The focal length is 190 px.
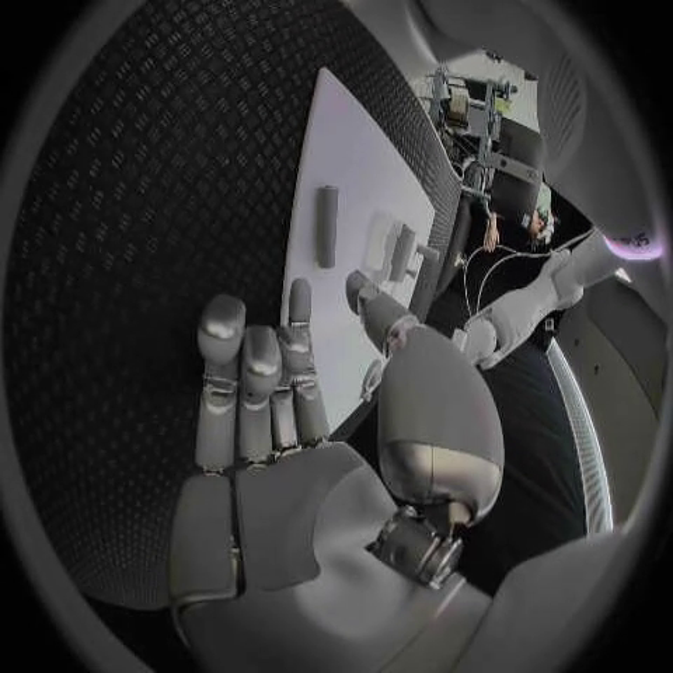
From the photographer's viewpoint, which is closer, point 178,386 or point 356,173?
point 178,386

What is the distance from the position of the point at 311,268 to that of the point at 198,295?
3.54 inches

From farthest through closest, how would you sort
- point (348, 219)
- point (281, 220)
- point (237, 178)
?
point (348, 219), point (281, 220), point (237, 178)

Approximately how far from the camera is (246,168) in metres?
0.087

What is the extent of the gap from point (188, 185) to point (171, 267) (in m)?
0.036

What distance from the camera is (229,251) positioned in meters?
0.101

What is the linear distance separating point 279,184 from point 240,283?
59mm

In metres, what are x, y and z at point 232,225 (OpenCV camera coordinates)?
(-0.059, -0.053, 0.095)

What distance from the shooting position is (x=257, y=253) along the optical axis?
116 millimetres

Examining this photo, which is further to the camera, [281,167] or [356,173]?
[356,173]

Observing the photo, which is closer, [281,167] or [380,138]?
[281,167]

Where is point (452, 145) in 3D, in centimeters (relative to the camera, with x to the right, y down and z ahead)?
(84.4, -107.1, 90.3)

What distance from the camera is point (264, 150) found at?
8.9 centimetres

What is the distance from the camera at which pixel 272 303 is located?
141 mm

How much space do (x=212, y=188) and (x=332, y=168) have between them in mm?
91

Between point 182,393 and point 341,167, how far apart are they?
184 mm

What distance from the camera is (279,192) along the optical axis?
0.109 meters

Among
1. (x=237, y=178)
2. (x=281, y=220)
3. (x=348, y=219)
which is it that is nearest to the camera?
(x=237, y=178)

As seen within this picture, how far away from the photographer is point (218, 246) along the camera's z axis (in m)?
0.094

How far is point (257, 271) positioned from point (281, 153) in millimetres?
66

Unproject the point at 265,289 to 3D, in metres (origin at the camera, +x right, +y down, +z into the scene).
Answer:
(-0.048, -0.027, 0.132)

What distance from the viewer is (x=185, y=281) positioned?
87 millimetres

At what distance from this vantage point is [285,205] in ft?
0.381
